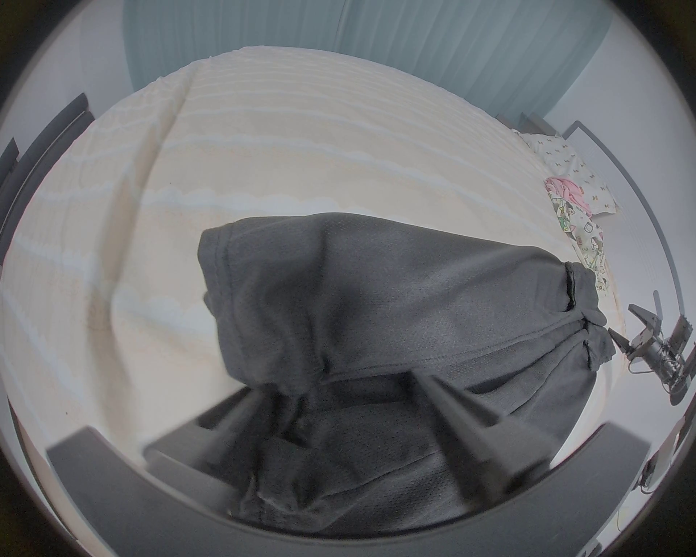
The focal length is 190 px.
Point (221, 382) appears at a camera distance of 7.1 centimeters.
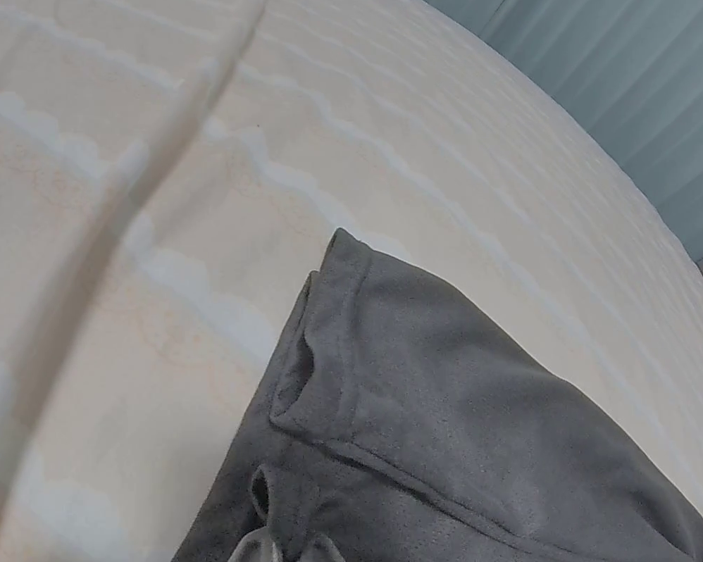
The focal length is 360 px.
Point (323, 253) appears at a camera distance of 15.5 centimeters.
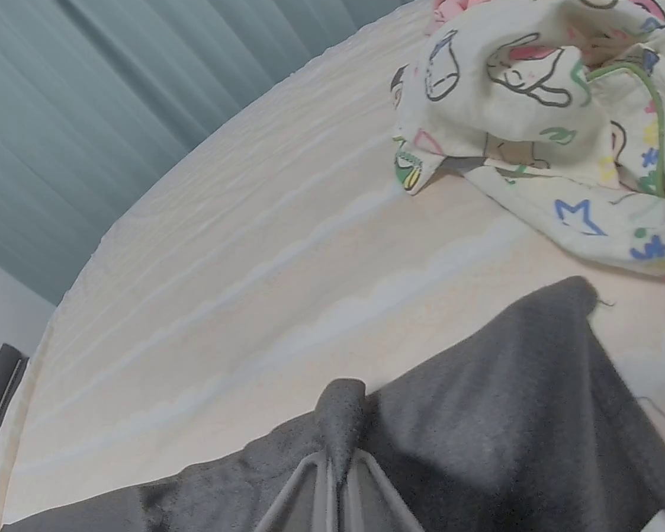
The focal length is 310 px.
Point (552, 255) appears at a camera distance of 10.2 centimeters.
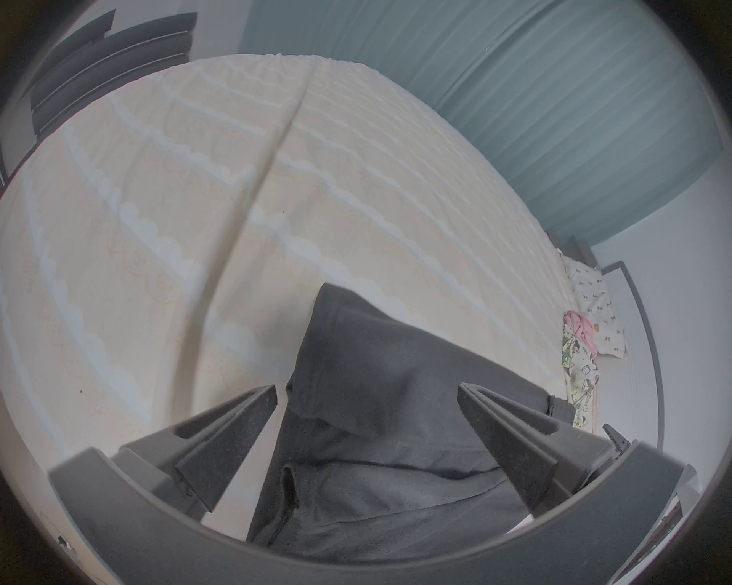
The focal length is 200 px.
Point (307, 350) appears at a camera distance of 11.1 centimeters.
